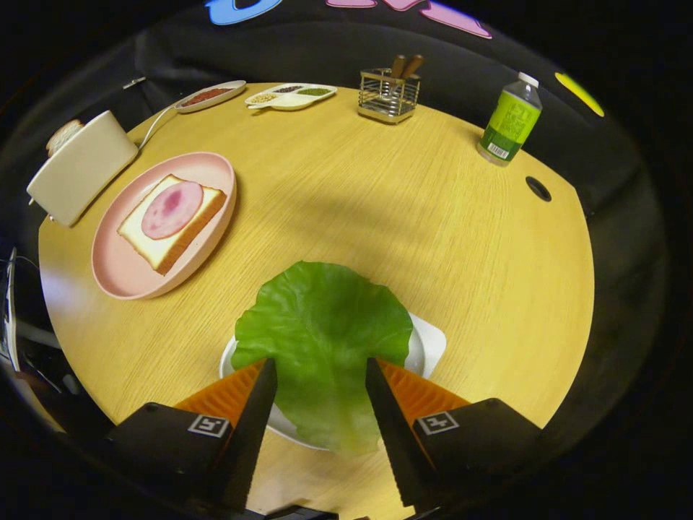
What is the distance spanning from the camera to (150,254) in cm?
16.6

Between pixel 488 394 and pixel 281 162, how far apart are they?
0.36 m

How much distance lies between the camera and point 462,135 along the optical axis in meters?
0.32

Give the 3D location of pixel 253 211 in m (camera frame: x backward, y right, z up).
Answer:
(-0.228, -0.095, 0.059)

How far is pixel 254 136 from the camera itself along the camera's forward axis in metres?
0.30

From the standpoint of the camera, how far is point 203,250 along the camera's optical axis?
17.2 cm

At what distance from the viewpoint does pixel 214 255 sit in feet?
0.66

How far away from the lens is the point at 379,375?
12.2cm

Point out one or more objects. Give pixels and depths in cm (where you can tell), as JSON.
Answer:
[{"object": "green-labelled bottle", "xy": [510, 120]}, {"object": "wire holder", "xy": [388, 94]}, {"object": "pink plate", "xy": [123, 270], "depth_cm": 16.9}, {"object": "leafy greens", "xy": [321, 325], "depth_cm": 15.6}, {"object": "white tray", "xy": [427, 345], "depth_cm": 16.6}, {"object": "pale toaster", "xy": [81, 167]}]

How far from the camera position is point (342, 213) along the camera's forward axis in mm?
229

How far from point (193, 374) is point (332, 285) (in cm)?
14.8

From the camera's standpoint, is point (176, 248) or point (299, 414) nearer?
point (299, 414)

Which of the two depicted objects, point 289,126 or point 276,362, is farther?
point 289,126

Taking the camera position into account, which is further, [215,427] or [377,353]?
[377,353]

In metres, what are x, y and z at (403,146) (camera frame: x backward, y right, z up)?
(-0.288, 0.083, 0.180)

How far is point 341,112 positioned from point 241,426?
461 mm

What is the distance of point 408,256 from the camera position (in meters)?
0.21

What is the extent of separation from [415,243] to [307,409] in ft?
0.60
